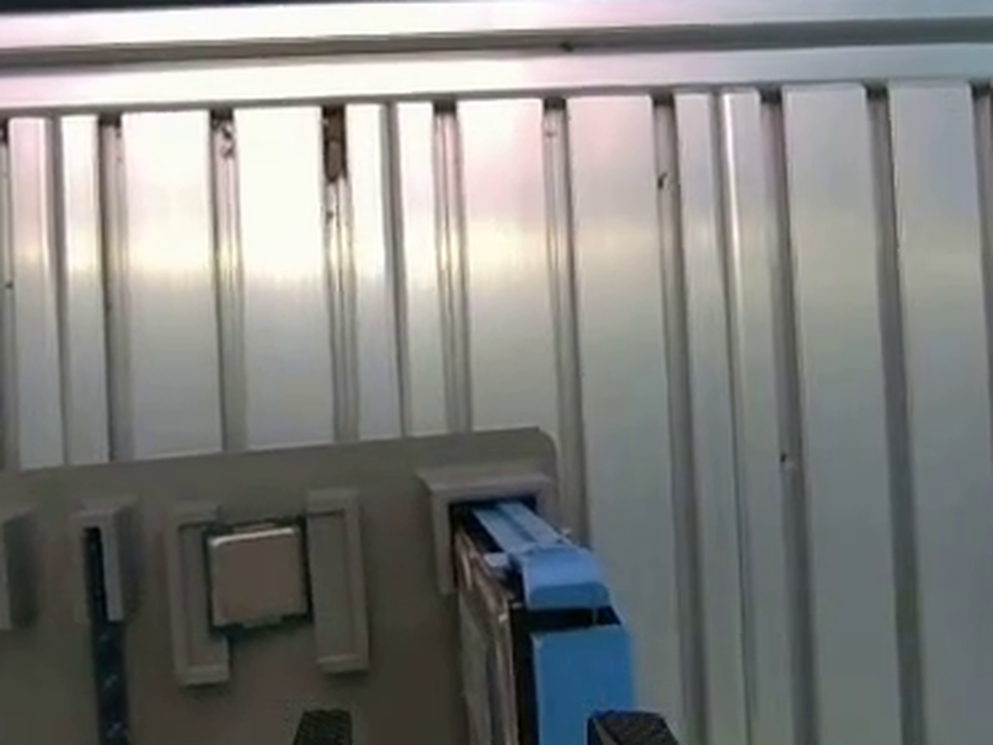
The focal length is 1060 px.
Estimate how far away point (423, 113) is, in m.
0.379
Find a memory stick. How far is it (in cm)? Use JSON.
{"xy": [113, 682], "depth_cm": 34.8}
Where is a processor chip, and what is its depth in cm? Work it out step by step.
Location: (257, 578)
Edge pixels: (253, 527), (261, 625)
Span in pixels = √((261 - 253)² + (625 - 527)²) = 98 px
True span ≈ 3.3 cm
Distance from the camera = focal length · true span / span in pixels = 1060 · 3.3 / 98 = 35.7 cm
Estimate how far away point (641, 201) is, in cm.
38.2
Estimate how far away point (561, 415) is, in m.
0.378
